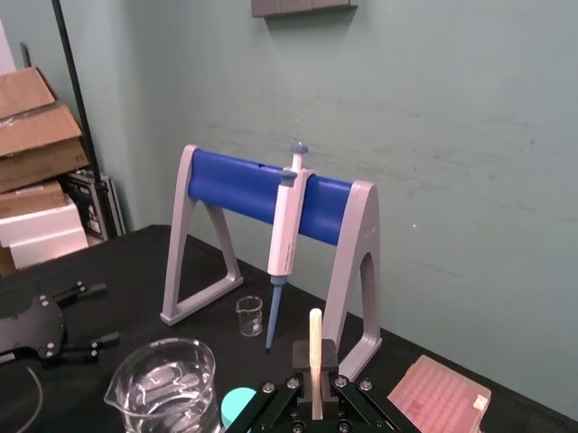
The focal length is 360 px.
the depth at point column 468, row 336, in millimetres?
770
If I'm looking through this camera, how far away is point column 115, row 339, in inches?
16.2
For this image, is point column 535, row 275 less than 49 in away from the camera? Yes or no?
yes
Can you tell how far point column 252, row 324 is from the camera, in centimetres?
53.7
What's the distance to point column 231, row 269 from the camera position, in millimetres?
656
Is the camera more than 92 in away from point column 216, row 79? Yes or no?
no
